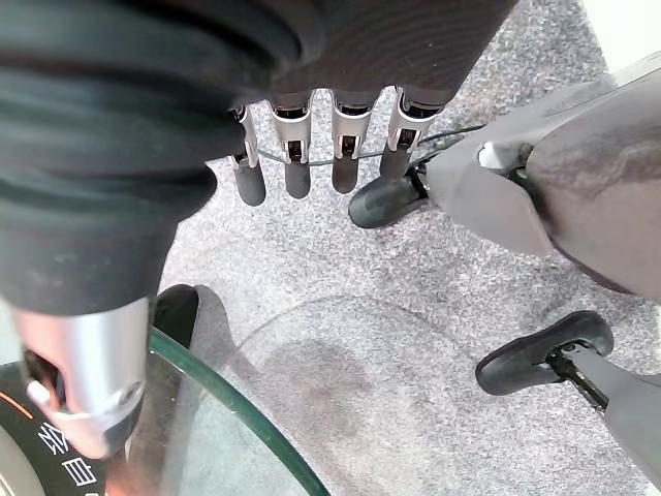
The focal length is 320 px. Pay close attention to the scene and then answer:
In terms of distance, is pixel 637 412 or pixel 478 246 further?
pixel 478 246

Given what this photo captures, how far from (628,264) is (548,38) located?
499mm

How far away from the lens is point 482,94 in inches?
18.48

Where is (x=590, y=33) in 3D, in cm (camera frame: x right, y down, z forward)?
(36.5, -30.8, 43.1)

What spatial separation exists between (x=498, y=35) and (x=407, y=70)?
0.526 metres

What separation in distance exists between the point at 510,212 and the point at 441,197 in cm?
11.0

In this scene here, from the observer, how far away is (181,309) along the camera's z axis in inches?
23.04

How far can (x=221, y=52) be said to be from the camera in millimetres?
43

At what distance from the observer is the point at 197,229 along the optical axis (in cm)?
59.4

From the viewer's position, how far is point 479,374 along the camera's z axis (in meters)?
0.543

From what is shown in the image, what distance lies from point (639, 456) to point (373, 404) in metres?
0.373

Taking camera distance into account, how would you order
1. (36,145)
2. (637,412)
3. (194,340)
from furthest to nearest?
(194,340)
(637,412)
(36,145)

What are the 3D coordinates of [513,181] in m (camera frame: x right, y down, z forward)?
(0.099, -0.042, 0.166)

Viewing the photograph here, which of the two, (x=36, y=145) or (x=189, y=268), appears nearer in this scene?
(x=36, y=145)

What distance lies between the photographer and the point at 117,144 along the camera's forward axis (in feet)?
0.126

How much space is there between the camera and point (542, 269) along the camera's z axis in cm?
50.3

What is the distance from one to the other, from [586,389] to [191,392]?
0.679 metres

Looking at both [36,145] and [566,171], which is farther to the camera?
[566,171]

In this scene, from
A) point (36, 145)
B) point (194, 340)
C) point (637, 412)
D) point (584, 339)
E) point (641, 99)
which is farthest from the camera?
point (194, 340)

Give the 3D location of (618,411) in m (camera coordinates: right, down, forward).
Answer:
(0.311, 0.151, 0.337)

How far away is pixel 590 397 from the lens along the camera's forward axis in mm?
391

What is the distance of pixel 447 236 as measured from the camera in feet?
1.687

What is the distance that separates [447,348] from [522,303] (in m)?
0.135
